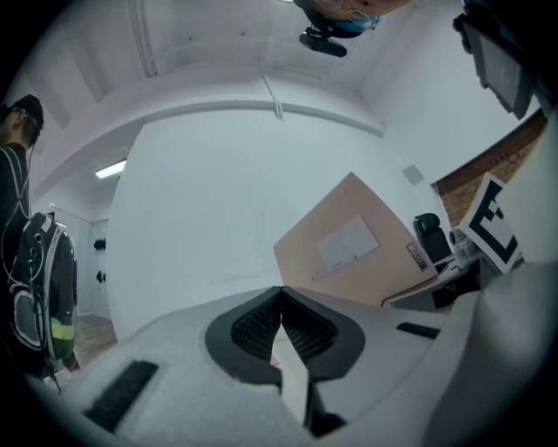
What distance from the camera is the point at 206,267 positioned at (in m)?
0.460

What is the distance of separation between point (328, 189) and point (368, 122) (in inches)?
47.29

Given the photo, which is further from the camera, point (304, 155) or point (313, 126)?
point (313, 126)

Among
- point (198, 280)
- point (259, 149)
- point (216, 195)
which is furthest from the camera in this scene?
point (259, 149)

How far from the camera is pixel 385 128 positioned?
1.175 m

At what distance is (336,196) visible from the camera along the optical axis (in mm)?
229

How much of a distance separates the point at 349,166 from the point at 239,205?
768 mm

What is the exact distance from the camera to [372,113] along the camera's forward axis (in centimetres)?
123.6

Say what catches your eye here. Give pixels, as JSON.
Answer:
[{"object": "box", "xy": [349, 245]}]

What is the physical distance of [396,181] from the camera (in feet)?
3.054

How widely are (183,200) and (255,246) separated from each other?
0.390 m

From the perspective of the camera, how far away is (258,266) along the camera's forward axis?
1.657ft

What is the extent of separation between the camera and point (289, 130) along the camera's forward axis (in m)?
0.786

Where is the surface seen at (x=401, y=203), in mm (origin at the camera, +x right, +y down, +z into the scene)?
(1001, -154, 849)

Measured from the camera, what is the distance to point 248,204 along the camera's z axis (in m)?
0.571

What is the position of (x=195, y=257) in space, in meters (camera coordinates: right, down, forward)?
(-0.332, 0.137, 0.461)

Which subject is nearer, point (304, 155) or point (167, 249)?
point (167, 249)

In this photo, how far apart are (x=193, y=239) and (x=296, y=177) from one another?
0.573m
